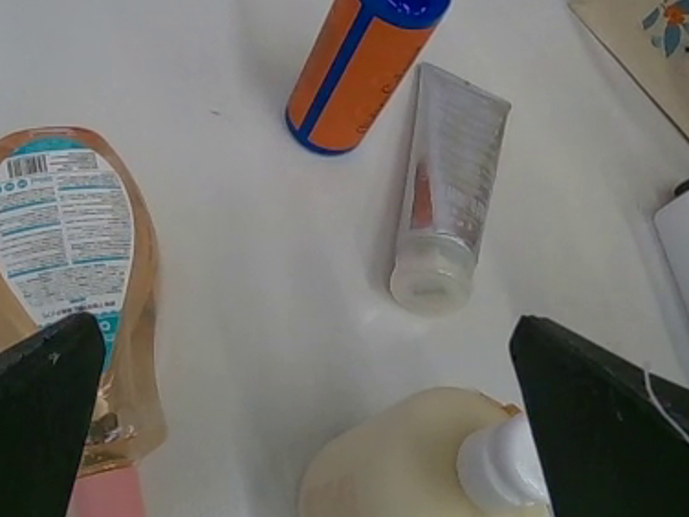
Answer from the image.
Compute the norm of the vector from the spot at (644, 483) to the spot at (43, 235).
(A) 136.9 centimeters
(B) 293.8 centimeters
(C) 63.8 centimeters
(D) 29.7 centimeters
(D)
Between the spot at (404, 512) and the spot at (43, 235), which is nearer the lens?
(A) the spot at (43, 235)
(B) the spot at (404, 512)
(B)
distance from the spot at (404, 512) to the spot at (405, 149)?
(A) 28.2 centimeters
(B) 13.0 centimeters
(A)
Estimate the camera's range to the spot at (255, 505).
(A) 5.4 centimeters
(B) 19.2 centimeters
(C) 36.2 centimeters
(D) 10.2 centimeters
(C)
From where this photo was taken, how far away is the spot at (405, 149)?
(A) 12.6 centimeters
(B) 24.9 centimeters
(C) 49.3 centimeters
(C)
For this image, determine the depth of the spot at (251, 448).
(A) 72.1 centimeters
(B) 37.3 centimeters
(B)
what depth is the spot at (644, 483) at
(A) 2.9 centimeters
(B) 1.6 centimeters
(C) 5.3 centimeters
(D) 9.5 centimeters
(D)
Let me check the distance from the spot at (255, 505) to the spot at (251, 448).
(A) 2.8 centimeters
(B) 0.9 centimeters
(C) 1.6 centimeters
(A)
